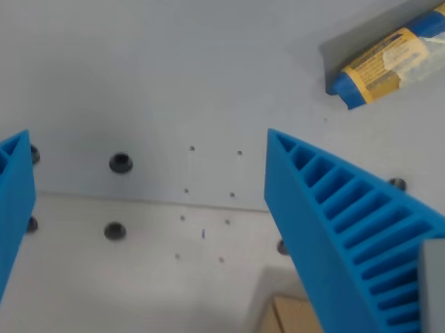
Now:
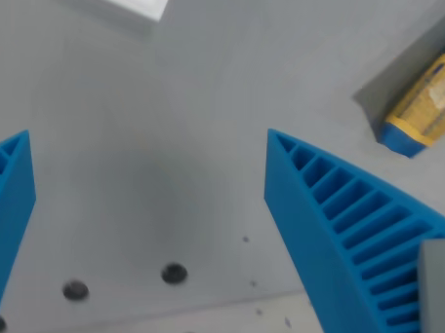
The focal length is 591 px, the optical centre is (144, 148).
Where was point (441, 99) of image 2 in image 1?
[390, 63]
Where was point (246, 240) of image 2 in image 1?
[191, 149]
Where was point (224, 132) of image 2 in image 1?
[205, 46]
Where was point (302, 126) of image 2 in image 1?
[270, 59]
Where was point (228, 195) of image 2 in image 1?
[190, 104]
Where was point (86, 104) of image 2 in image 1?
out of view
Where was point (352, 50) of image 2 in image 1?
[331, 4]
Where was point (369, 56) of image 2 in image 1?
[343, 14]
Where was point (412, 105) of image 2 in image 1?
[366, 61]
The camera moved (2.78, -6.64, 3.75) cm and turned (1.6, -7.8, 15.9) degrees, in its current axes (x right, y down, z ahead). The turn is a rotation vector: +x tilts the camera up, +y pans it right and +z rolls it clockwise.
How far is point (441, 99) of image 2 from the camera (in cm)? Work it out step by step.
Match in image 1: (390, 63)
Lens distortion: small
With the camera's turn undone = (390, 63) rotated by (-1.6, 7.8, -15.9) degrees = (454, -5)
Parallax in y = -5 − 99 = -104 px
Pixels from centre = -5 − 148 = -153 px
Depth = (focal length × move down − pixels from centre × move ahead) / parallax = (591 × (-6.64) − (-153) × 3.75) / (-104) = (-3924.24 − (-573.75)) / (-104) = -3350.49 / (-104) = 32.2 cm
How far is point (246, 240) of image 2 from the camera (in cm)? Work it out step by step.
Match in image 1: (191, 149)
Lens distortion: small
With the camera's turn undone = (191, 149) rotated by (-1.6, 7.8, -15.9) degrees = (273, 141)
Parallax in y = 141 − 240 = -99 px
Pixels from centre = 141 − 148 = -7 px
Depth = (focal length × move down − pixels from centre × move ahead) / parallax = (591 × (-6.64) − (-7) × 3.75) / (-99) = (-3924.24 − (-26.25)) / (-99) = -3897.99 / (-99) = 39.4 cm
